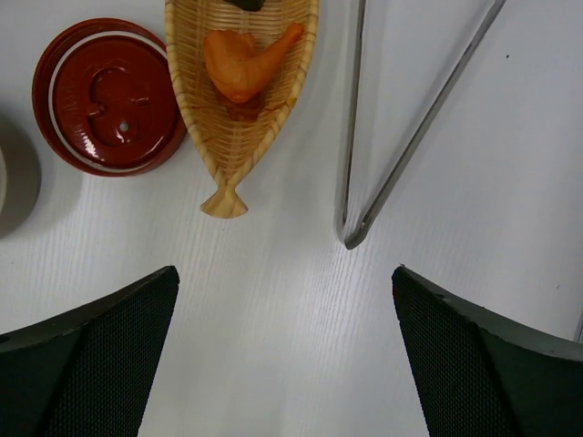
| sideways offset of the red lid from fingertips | 14 centimeters left. |
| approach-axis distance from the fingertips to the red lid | 17 centimeters. |
